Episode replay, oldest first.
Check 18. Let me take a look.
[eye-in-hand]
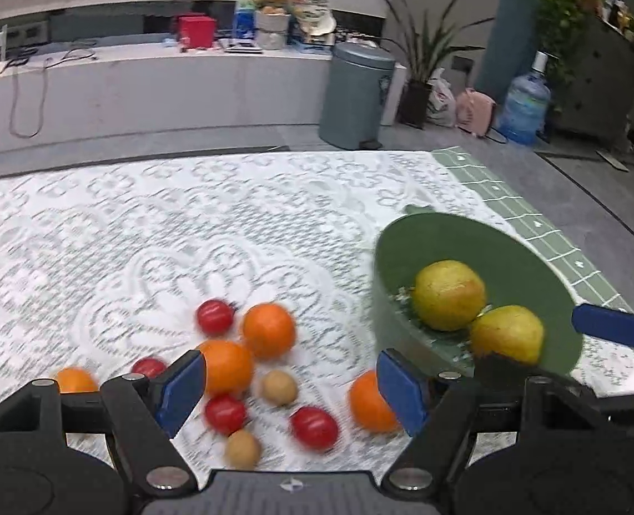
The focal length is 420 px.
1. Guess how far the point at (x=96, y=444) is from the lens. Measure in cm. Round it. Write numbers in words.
Twenty-three centimetres.
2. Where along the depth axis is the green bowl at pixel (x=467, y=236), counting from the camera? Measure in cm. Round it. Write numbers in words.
Thirty-nine centimetres.
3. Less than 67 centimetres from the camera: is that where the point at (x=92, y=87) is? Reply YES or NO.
NO.
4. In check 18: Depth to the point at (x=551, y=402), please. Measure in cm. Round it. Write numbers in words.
Eight centimetres.
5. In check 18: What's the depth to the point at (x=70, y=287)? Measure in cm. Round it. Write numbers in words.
Thirty-three centimetres.
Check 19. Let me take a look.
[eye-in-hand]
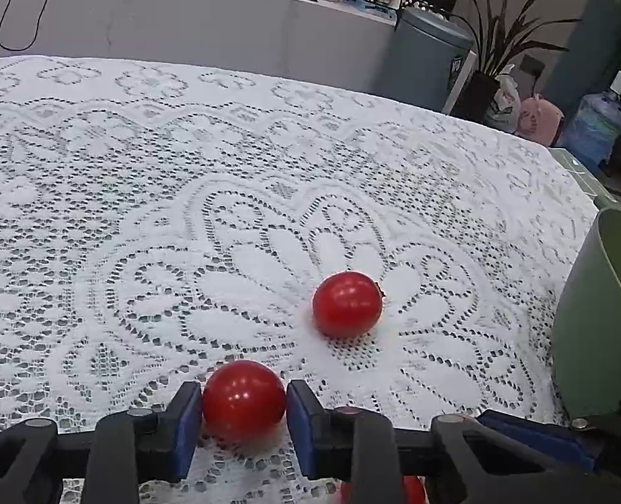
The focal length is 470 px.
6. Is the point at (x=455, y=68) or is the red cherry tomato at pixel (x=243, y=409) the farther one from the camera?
The point at (x=455, y=68).
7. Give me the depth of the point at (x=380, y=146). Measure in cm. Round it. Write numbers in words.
Thirty-eight centimetres.
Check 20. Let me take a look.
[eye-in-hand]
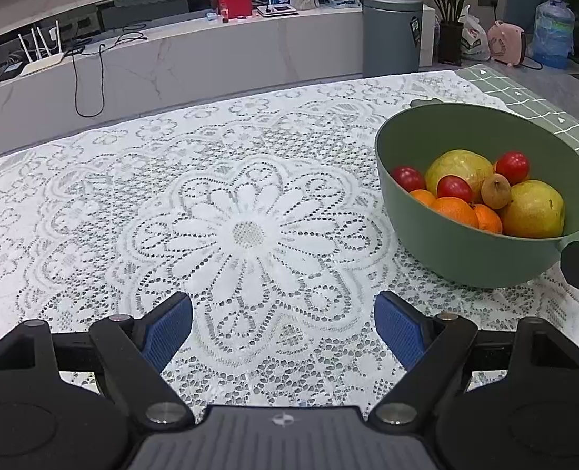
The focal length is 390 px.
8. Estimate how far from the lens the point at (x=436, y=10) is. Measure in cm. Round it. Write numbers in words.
One hundred sixty-seven centimetres.
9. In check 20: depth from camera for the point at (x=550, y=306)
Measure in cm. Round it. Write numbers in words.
Twenty-six centimetres.
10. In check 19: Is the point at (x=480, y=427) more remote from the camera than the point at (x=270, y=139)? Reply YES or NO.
NO.
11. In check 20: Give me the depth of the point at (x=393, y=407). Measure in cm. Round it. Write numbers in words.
Six centimetres.
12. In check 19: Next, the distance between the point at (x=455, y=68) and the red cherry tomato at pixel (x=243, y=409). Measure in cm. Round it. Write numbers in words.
One hundred forty-seven centimetres.
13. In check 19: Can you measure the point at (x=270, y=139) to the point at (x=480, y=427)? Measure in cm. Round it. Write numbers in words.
Twenty-eight centimetres.
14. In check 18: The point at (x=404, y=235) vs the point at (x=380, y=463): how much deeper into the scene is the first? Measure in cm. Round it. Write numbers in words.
Ten centimetres.
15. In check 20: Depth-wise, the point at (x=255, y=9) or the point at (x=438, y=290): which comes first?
The point at (x=438, y=290).
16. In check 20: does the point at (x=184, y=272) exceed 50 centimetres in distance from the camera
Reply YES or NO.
NO.
